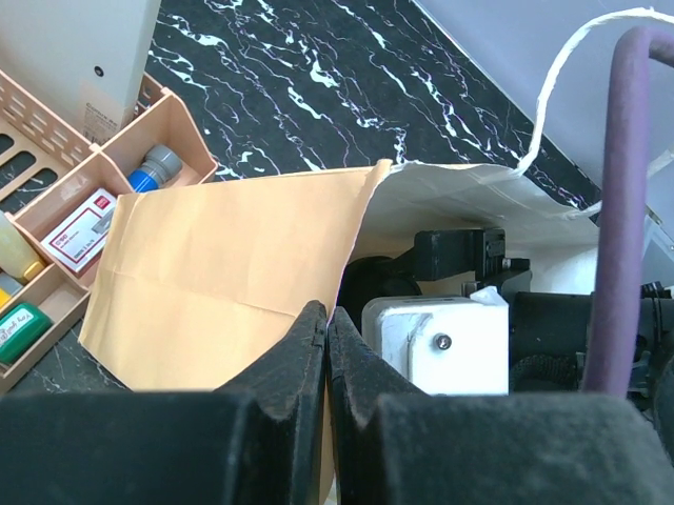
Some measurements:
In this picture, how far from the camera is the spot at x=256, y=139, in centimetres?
I'd say 50.9 centimetres.

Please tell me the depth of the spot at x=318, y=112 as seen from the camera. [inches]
21.9 inches, roughly.

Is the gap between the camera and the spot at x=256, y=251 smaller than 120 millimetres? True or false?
false

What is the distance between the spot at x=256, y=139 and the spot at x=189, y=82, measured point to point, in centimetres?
approx 9.5 centimetres

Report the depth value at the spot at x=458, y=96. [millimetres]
That's 664 millimetres.

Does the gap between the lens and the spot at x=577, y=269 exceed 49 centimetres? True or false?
false

